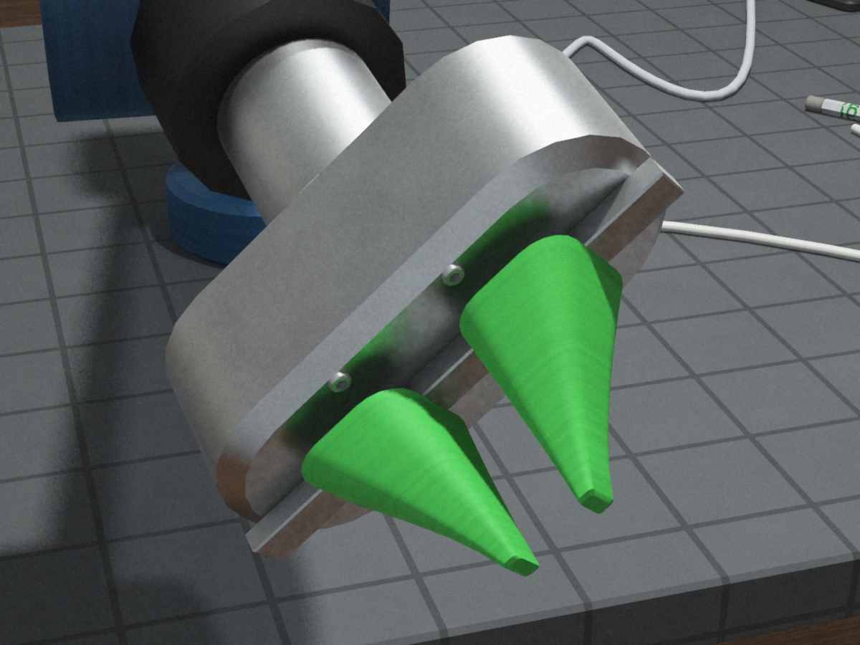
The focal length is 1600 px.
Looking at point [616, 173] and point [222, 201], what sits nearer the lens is point [616, 173].
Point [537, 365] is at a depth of 13 in.
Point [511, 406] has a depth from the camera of 27 in.
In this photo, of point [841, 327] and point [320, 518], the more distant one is point [841, 327].
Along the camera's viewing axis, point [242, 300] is 14 in out.
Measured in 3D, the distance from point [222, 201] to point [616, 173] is 19 in.
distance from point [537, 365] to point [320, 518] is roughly 3 in
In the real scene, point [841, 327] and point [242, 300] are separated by 18 in, point to point.
